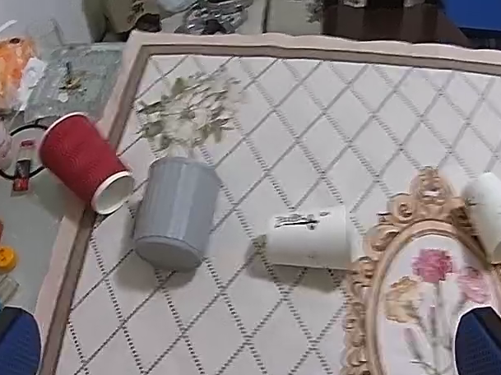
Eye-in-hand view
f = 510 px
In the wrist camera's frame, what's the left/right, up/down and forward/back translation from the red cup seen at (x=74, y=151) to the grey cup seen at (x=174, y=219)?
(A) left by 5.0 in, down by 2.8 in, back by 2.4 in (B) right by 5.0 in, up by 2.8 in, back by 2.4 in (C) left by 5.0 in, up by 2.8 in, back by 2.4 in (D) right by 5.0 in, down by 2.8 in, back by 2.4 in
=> D
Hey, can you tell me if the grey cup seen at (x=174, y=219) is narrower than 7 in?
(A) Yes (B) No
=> A
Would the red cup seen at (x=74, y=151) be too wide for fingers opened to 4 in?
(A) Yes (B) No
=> B
